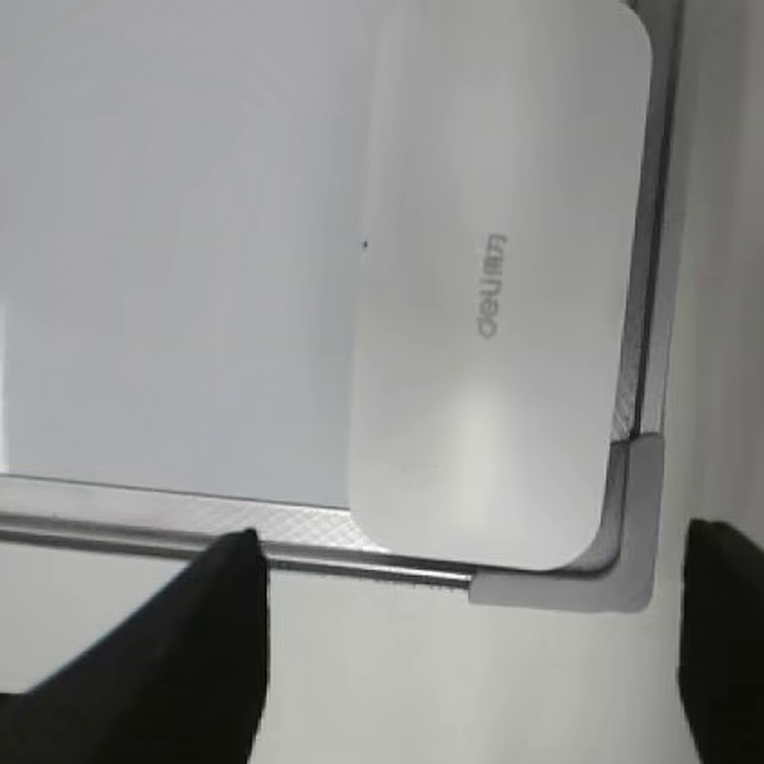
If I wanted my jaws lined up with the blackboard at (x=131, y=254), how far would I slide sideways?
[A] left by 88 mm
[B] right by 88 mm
A
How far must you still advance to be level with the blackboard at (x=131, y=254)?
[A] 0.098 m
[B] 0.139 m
B
